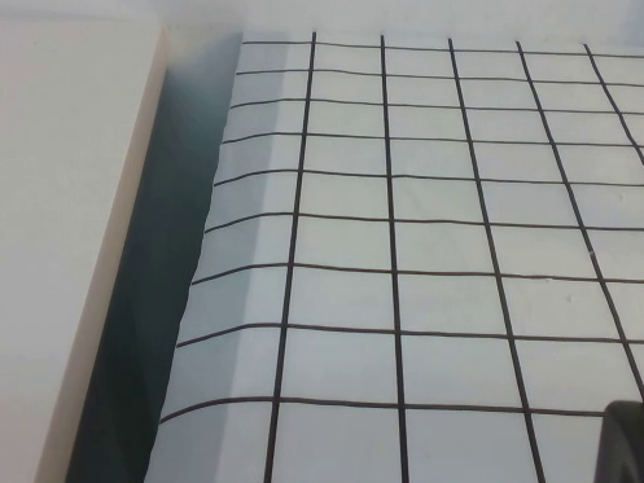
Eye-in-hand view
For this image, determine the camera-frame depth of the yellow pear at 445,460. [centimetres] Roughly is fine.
I can't answer that: there isn't a yellow pear in the photo.
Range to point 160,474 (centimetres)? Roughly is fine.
I'd estimate 34 cm.
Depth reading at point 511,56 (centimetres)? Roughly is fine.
63 cm from the camera.
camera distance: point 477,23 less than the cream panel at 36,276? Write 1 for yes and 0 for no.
0
